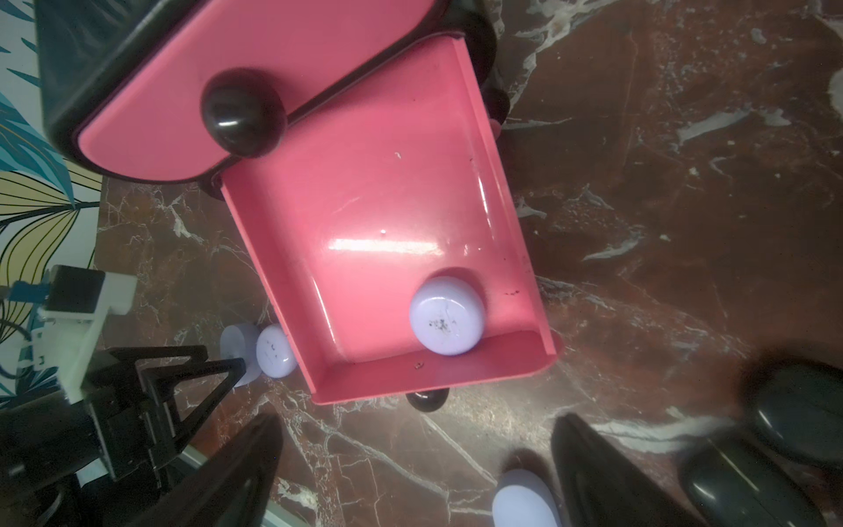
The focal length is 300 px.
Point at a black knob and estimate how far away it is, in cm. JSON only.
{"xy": [244, 116], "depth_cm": 11.2}
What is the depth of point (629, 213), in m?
0.20
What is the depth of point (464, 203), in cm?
18.4
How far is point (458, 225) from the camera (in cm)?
18.8
